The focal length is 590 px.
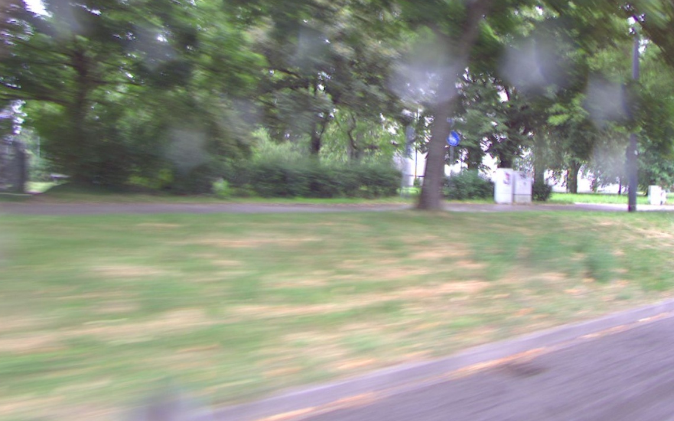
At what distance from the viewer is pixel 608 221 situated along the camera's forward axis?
14.6m

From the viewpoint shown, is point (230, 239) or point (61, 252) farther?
point (230, 239)

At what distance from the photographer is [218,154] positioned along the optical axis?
2080 centimetres

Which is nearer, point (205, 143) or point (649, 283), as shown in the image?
point (649, 283)

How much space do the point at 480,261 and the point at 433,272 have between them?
4.20 feet

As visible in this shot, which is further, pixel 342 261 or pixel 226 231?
pixel 226 231

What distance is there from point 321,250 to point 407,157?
45.6ft

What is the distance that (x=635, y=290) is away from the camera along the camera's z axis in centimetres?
801

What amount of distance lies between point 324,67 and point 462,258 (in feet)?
47.9

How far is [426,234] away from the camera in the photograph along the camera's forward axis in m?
9.84

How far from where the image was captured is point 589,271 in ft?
29.1

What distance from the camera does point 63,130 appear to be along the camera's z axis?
16.5 meters

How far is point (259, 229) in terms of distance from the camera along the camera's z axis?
8.94 metres

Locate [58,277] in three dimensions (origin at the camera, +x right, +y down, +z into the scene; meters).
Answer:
(-2.63, 0.60, 5.65)

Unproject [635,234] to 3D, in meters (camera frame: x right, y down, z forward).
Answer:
(6.71, 0.52, 13.01)

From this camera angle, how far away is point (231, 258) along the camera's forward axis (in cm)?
725

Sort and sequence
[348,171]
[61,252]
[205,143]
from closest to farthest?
[61,252]
[205,143]
[348,171]

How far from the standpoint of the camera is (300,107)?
22802 millimetres

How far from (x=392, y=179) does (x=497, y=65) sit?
32.7 ft

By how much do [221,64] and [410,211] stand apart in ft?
27.8

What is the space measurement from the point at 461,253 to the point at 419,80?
55.1 feet

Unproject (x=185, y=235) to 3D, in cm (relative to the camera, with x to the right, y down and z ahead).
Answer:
(-205, 32, 803)

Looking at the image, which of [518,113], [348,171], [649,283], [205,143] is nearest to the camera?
[649,283]
